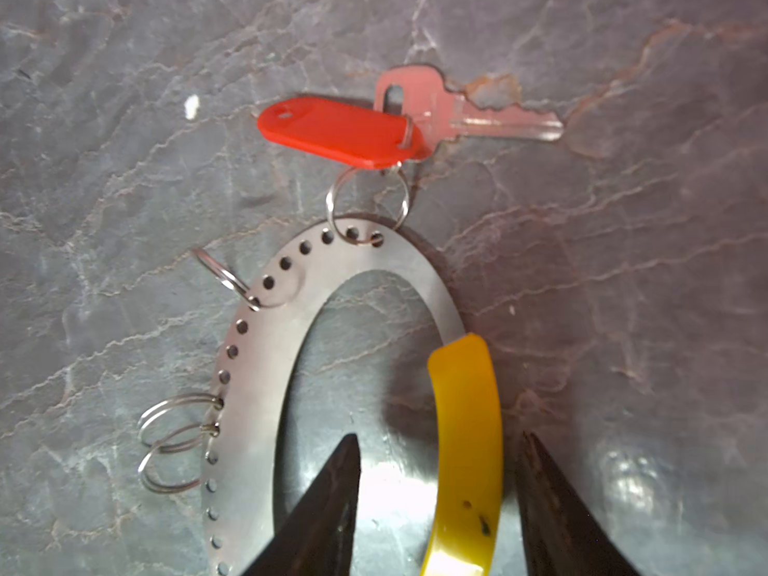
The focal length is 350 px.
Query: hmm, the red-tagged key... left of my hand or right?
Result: Left.
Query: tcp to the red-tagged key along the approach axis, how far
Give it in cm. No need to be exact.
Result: 4 cm.
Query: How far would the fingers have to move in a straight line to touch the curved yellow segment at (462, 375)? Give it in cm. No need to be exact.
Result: 2 cm.
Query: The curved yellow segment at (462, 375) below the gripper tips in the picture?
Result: No.
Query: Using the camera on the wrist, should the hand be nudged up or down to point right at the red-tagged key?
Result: Up.
